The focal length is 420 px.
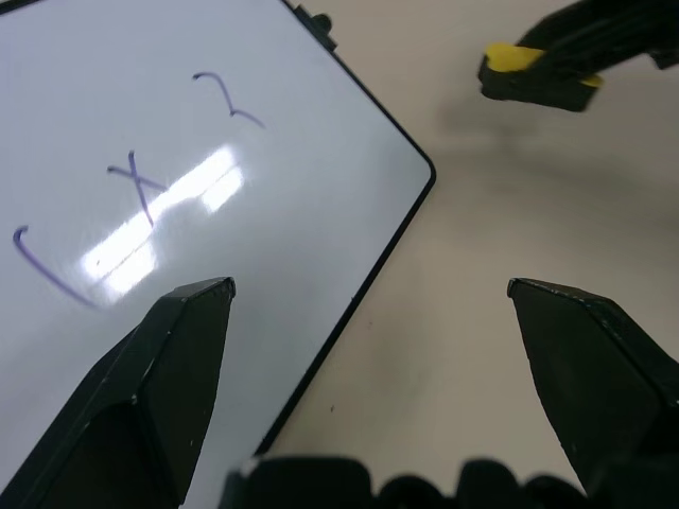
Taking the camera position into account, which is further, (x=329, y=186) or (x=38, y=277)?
(x=329, y=186)

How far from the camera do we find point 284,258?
207 mm

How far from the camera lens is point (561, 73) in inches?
8.42

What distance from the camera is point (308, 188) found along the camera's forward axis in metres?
0.227

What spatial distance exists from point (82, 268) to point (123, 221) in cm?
2.6

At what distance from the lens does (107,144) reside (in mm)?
181

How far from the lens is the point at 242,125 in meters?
0.220

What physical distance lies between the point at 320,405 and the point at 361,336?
0.041m

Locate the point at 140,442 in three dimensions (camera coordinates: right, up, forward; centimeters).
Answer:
(-2.9, -2.7, 6.1)

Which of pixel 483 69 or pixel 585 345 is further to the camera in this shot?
pixel 483 69

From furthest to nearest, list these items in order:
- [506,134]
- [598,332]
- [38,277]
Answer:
[506,134], [38,277], [598,332]

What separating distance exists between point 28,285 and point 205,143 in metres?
0.098

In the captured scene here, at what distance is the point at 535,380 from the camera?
0.302 ft

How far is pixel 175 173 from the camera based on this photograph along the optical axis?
0.194 meters

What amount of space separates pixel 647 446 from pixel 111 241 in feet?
0.595

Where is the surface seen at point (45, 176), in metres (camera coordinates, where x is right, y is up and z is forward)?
(-0.118, 0.032, 0.166)

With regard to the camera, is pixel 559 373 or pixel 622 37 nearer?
pixel 559 373

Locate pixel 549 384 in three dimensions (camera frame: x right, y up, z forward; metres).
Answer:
(0.043, -0.026, 0.085)

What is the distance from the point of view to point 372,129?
267mm

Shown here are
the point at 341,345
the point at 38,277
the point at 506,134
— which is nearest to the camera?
the point at 38,277

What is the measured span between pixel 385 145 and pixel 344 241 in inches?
3.11

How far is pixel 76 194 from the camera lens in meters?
0.170

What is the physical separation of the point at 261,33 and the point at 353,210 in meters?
0.117
